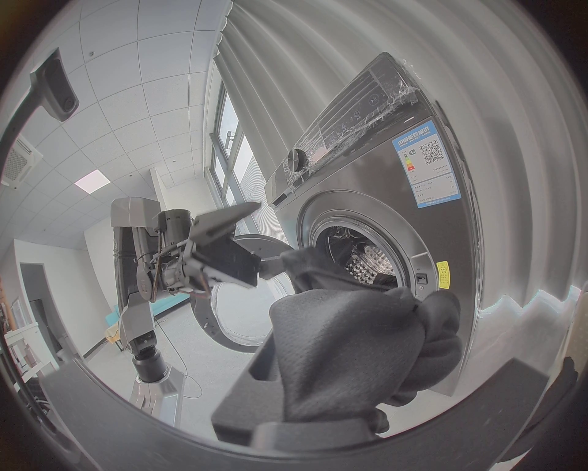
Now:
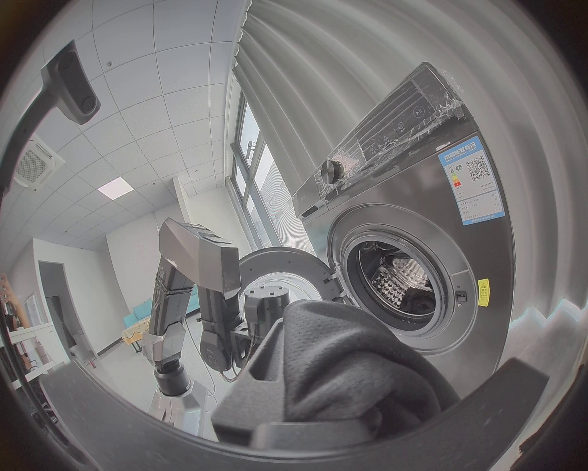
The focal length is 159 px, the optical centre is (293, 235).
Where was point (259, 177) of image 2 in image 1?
[238, 168]
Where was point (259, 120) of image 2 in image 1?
[238, 109]
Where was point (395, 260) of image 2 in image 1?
[367, 248]
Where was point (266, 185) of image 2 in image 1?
[247, 176]
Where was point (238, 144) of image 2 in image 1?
[217, 133]
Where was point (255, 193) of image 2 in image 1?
[234, 183]
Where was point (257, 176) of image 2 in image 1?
[236, 166]
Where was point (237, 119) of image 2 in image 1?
[217, 108]
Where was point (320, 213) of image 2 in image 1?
[289, 201]
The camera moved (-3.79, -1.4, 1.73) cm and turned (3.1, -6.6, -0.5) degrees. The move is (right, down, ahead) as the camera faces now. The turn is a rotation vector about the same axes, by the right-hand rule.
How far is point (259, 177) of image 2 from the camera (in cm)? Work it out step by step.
Match in image 1: (238, 168)
Lens distortion: small
Corrected for the turn = (238, 168) rotated by (-3.1, 6.6, 0.5) degrees = (259, 179)
Shift in y = 179 − 177 = 2 px, too small to triangulate
Estimated depth ≈ 266.7 cm
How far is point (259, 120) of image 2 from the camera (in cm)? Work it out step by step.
Match in image 1: (238, 109)
Lens distortion: too large to triangulate
Estimated depth ≈ 130.8 cm
